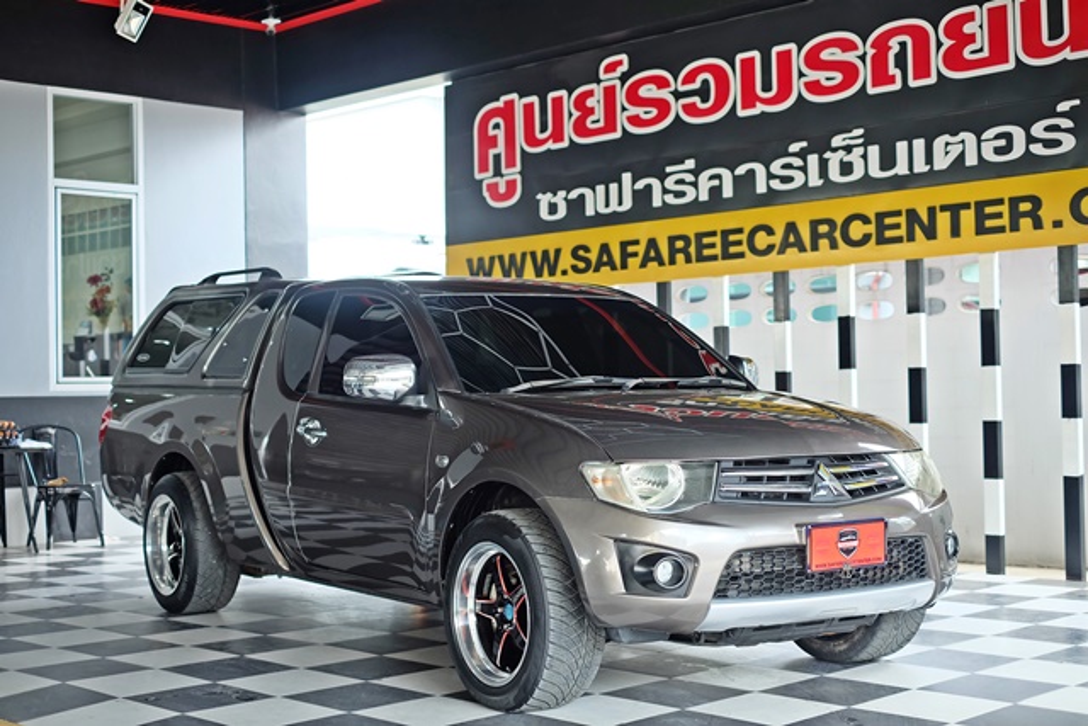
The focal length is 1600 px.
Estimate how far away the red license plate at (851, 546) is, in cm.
533.0
